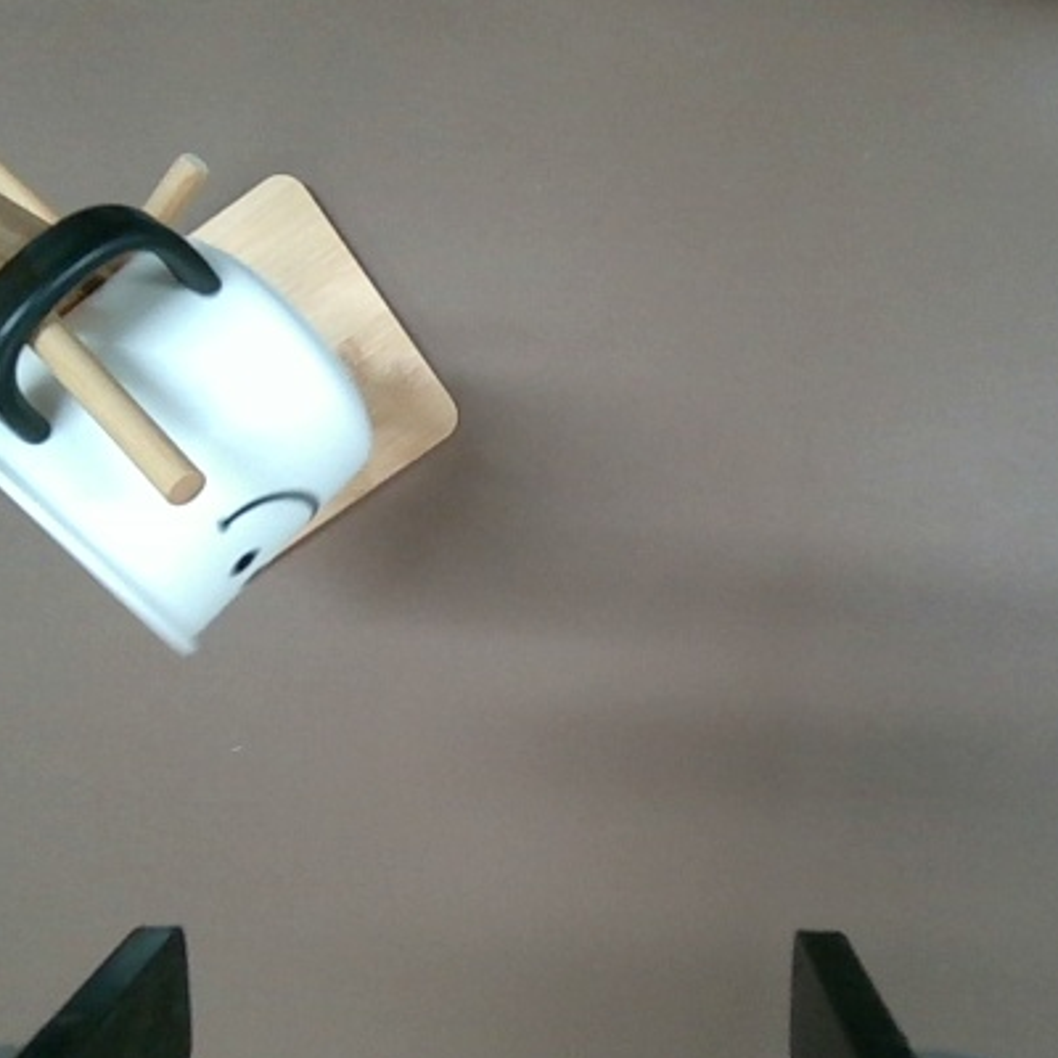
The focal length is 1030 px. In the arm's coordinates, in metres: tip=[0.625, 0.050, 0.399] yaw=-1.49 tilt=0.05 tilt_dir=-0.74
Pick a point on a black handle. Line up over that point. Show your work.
Black handle: at (85, 242)
Going straight down, the gripper lands at: (512, 671)
Offset right in the image ≈ -0.092 m
Offset up in the image ≈ 0.141 m
Image right, in the arm's axes = (cos(yaw), sin(yaw)) = (cos(-1.49), sin(-1.49)) = (0.081, -0.997)
Image up, in the arm's axes = (-sin(yaw), cos(yaw)) = (0.997, 0.081)
Move = offset right × image right + offset up × image up = -0.092 × (0.081, -0.997) + 0.141 × (0.997, 0.081) = (0.133, 0.103) m
Goal = tip + move = (0.625, 0.050) + (0.133, 0.103) = (0.758, 0.153) m
Distance to move = √(0.133² + 0.103²) = 0.168 m
Already lined up (within 0.02 m)? 0.168 ≥ 0.02, so no
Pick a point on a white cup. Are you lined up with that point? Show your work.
White cup: at (226, 368)
Going straight down, the gripper lands at: (512, 671)
Offset right in the image ≈ -0.071 m
Offset up in the image ≈ 0.118 m
Image right, in the arm's axes = (cos(yaw), sin(yaw)) = (cos(-1.49), sin(-1.49)) = (0.081, -0.997)
Image up, in the arm's axes = (-sin(yaw), cos(yaw)) = (0.997, 0.081)
Move = offset right × image right + offset up × image up = -0.071 × (0.081, -0.997) + 0.118 × (0.997, 0.081) = (0.112, 0.080) m
Goal = tip + move = (0.625, 0.050) + (0.112, 0.080) = (0.737, 0.130) m
Distance to move = √(0.112² + 0.080²) = 0.138 m
Lined up (within 0.02 m)? 0.138 ≥ 0.02, so no
